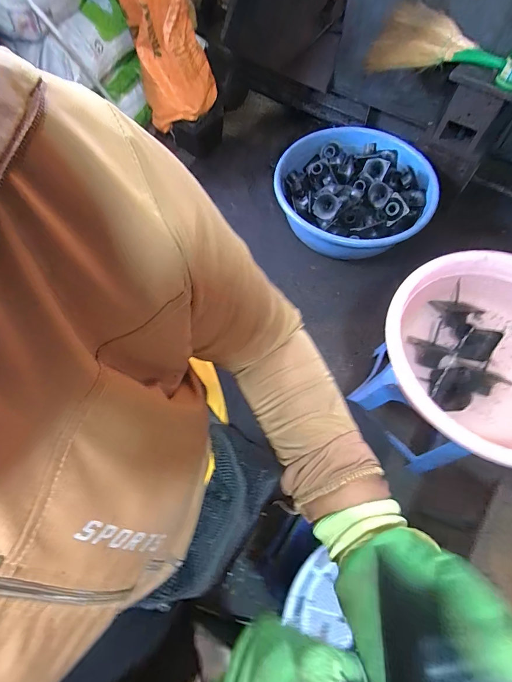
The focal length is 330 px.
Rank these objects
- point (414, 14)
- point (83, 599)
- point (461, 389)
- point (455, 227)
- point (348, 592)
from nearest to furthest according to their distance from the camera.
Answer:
point (83, 599) → point (348, 592) → point (461, 389) → point (414, 14) → point (455, 227)

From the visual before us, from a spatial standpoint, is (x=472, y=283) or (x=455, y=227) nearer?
(x=472, y=283)

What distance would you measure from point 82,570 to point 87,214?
18.2cm

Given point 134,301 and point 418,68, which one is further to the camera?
point 418,68

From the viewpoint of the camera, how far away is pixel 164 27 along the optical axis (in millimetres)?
1330

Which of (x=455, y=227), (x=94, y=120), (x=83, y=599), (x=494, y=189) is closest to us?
(x=94, y=120)

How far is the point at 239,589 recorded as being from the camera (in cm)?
97.9

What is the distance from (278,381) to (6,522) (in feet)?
0.693

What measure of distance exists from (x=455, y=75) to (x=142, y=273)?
5.126 feet

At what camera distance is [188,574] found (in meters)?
0.345

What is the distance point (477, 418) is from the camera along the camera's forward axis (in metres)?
0.693

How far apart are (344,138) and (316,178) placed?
0.826ft

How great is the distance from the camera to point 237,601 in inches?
37.89

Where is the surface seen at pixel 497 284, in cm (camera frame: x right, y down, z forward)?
(55.2, -13.0, 75.1)

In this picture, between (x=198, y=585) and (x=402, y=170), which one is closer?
(x=198, y=585)

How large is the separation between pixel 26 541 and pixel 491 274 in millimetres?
900

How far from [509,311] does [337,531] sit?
2.536ft

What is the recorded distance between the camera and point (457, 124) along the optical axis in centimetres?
123.9

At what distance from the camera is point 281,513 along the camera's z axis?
1.040 m

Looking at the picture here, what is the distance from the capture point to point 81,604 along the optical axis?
185 millimetres

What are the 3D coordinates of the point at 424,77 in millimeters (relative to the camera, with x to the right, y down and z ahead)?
(665, -1042, 1275)

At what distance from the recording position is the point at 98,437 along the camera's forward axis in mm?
166

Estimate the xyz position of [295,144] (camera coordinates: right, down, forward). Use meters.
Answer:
(0.182, -0.920, 1.511)
